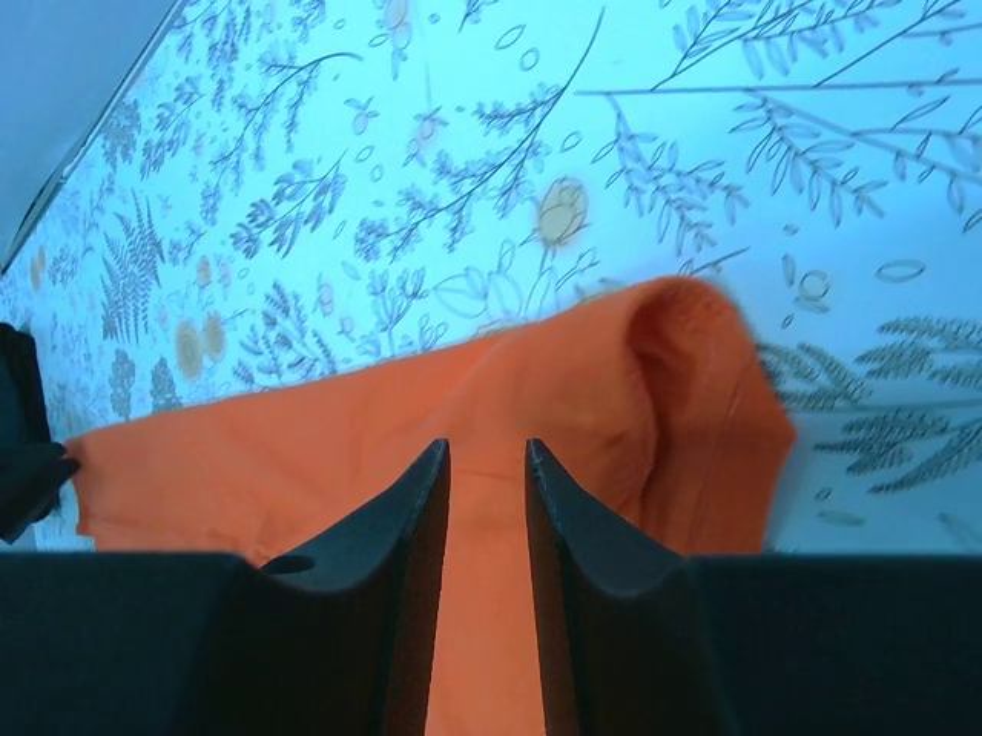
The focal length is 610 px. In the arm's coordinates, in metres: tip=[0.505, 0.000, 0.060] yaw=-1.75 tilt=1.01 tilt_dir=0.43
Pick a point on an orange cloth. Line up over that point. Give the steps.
Orange cloth: pixel (642, 387)
Going straight down, the gripper lands at: (584, 427)
Error right in the image ~ 0.024 m
Error up in the image ~ 0.014 m
Image right, in the arm's axes = (cos(yaw), sin(yaw)) = (cos(-1.75), sin(-1.75)) = (-0.178, -0.984)
Image up, in the arm's axes = (-sin(yaw), cos(yaw)) = (0.984, -0.178)
Move = error right * image right + error up * image up = 0.024 * (-0.178, -0.984) + 0.014 * (0.984, -0.178) = (0.010, -0.026) m
New position = tip + move = (0.505, 0.000) + (0.010, -0.026) = (0.515, -0.026) m
Distance to move = sqrt(0.010**2 + (-0.026)**2) = 0.028 m
Lined up already (within 0.02 m)? 0.028 >= 0.02, so no
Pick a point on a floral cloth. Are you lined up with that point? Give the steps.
Floral cloth: pixel (326, 190)
Going straight down, the gripper lands at: (584, 427)
Error right in the image ~ -0.131 m
Error up in the image ~ 0.086 m
Image right, in the arm's axes = (cos(yaw), sin(yaw)) = (cos(-1.75), sin(-1.75)) = (-0.178, -0.984)
Image up, in the arm's axes = (-sin(yaw), cos(yaw)) = (0.984, -0.178)
Move = error right * image right + error up * image up = -0.131 * (-0.178, -0.984) + 0.086 * (0.984, -0.178) = (0.108, 0.114) m
New position = tip + move = (0.505, 0.000) + (0.108, 0.114) = (0.613, 0.114) m
Distance to move = sqrt(0.108**2 + 0.114**2) = 0.157 m
Lined up (within 0.02 m)? 0.157 >= 0.02, so no
